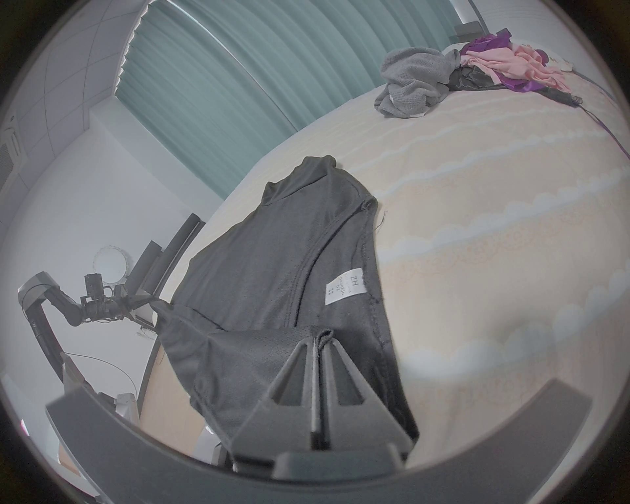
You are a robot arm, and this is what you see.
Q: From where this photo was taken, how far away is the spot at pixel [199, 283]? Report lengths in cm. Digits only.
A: 30.9
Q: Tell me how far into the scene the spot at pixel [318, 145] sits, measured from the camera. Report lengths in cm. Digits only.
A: 42.3
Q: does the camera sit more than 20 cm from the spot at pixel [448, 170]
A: nope
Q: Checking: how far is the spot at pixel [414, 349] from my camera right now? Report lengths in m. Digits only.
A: 0.074
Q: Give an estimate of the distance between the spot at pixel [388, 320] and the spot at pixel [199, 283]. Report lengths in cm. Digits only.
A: 35.8
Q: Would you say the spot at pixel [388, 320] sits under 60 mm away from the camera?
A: nope
